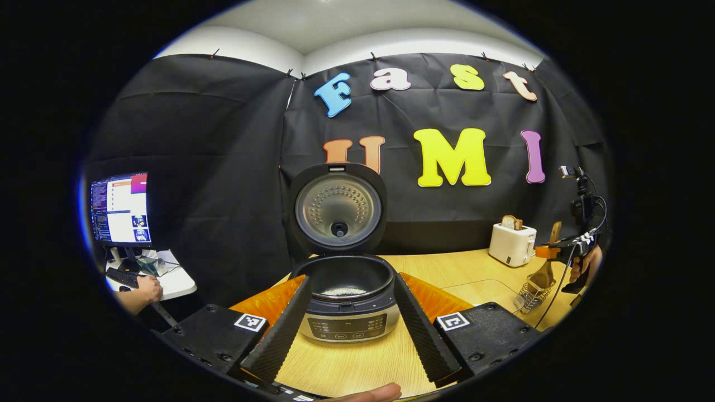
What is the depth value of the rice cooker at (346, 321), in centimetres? It's roughly 19.0 cm from the lens.
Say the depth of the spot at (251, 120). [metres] Its depth is about 0.738 m.
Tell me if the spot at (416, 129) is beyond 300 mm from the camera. Yes
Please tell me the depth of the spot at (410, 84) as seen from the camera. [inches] It's 26.5 in away.
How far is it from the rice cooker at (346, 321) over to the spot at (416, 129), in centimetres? approx 79.3 cm
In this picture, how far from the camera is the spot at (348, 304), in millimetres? Roughly 213 mm from the viewpoint.
